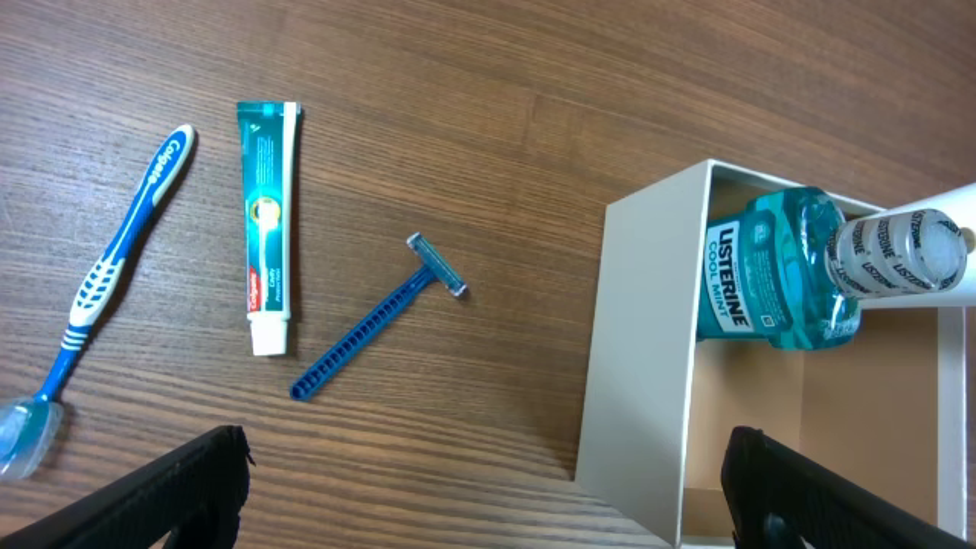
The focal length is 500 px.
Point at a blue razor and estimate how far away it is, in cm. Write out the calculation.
Location: (435, 272)
Edge pixels: (292, 392), (443, 259)
Apparent span = √((443 - 292)² + (392 - 259)²) = 201 px
Physical span ≈ 11.0 cm
Distance from the camera = focal length × physical span / apparent span = 500 × 11.0 / 201 = 27.4 cm
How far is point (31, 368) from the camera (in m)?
0.240
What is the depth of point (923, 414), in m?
0.292
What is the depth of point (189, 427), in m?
0.257
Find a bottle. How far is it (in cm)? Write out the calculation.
Location: (798, 261)
Edge pixels: (826, 346), (839, 209)
Apparent span = √((839 - 826)² + (346 - 209)²) = 138 px
Physical span ≈ 6.1 cm
Distance from the camera = focal length × physical span / apparent span = 500 × 6.1 / 138 = 22.1 cm
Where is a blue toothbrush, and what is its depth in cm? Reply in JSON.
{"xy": [32, 414], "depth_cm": 22.9}
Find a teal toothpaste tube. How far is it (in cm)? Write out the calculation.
Location: (266, 116)
Edge pixels: (269, 102), (269, 354)
Apparent span = 354 - 102 = 252 px
Physical span ≈ 14.1 cm
Distance from the camera = focal length × physical span / apparent span = 500 × 14.1 / 252 = 28.0 cm
